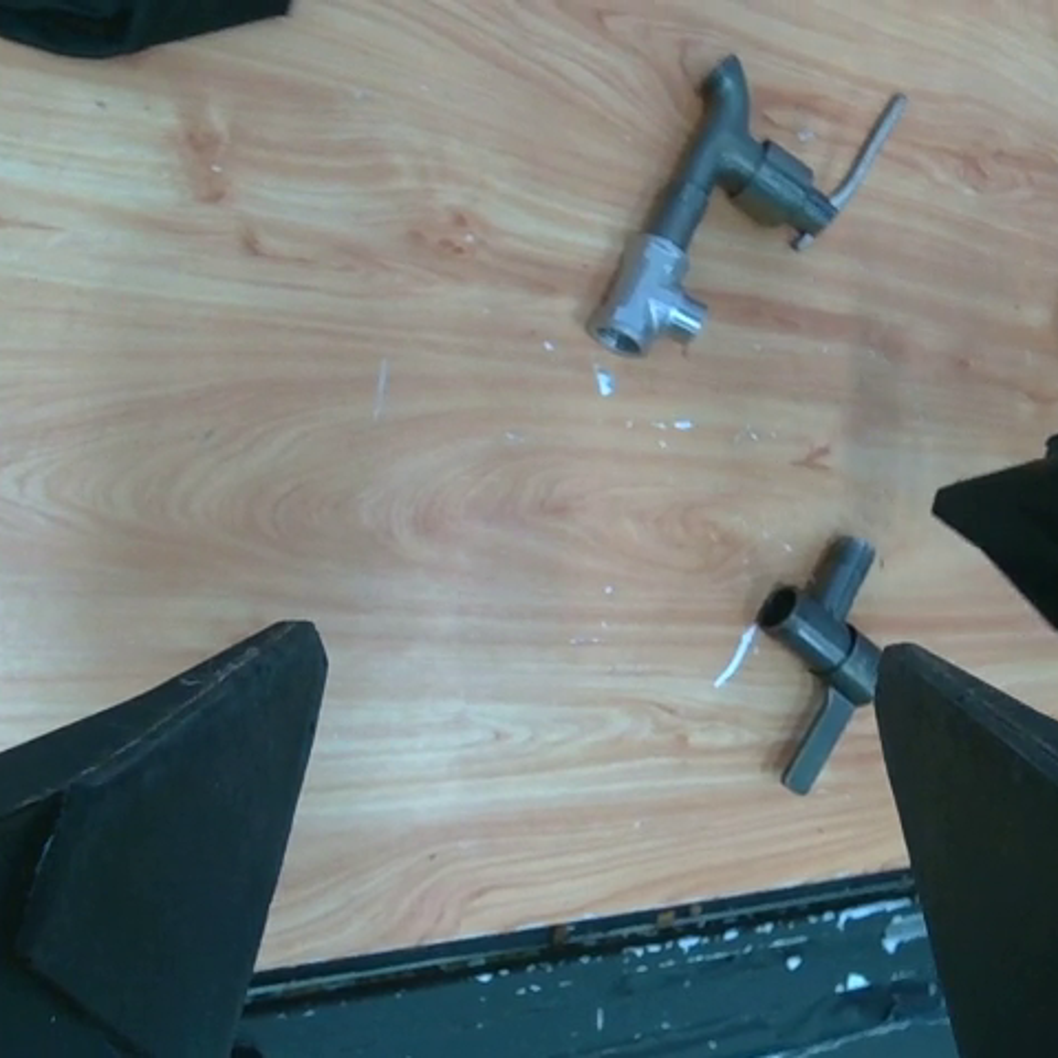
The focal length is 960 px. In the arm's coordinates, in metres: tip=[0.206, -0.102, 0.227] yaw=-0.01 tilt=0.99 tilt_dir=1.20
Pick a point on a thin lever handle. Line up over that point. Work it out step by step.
Thin lever handle: pixel (898, 100)
Where the gripper would land: (317, 598)
Gap right in the picture: about 0.269 m
Gap up in the picture: about 0.242 m
Picture right, in the arm's axes = (cos(yaw), sin(yaw)) = (cos(-0.01), sin(-0.01)) = (1.000, -0.010)
Picture up, in the arm's axes = (-sin(yaw), cos(yaw)) = (0.010, 1.000)
Move = gap right * picture right + gap up * picture up = 0.269 * (1.000, -0.010) + 0.242 * (0.010, 1.000) = (0.271, 0.239) m
Target = tip + move = (0.206, -0.102) + (0.271, 0.239) = (0.477, 0.137) m
Length of the move = sqrt(0.271^2 + 0.239^2) = 0.361 m
Lined up before moving (within 0.02 m)? 0.361 >= 0.02, so no
